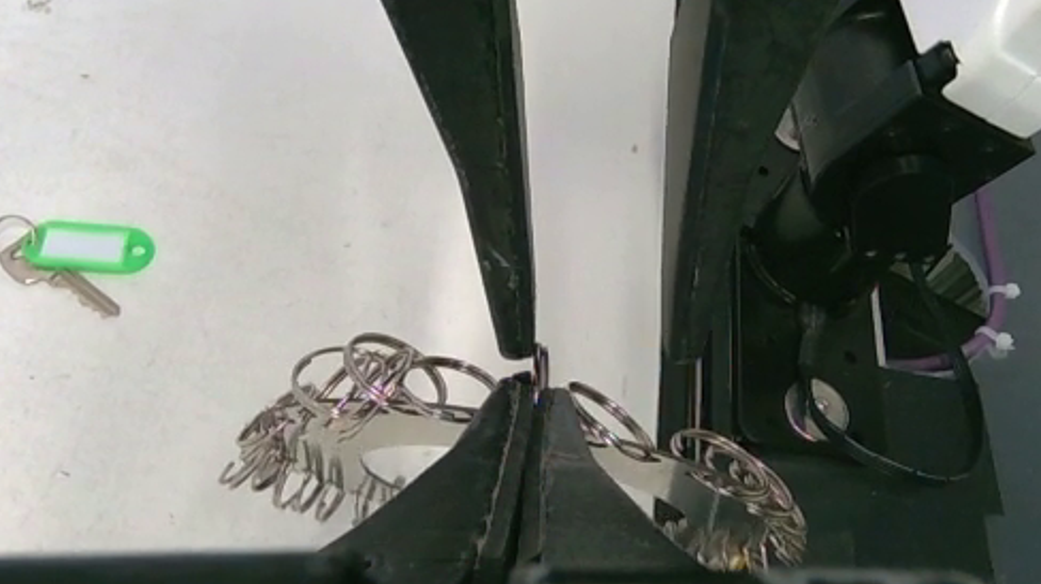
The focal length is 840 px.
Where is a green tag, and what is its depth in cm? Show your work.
Position in the image: (58, 244)
Edges: (27, 242), (154, 253)
Span in pixels = sqrt((154 - 27)^2 + (253 - 242)^2) = 127 px
Real span ≈ 4.9 cm
Distance from the camera = focal length * real span / span in pixels = 840 * 4.9 / 127 = 32.4 cm
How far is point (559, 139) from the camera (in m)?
0.424
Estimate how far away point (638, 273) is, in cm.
39.5
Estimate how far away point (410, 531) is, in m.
0.083
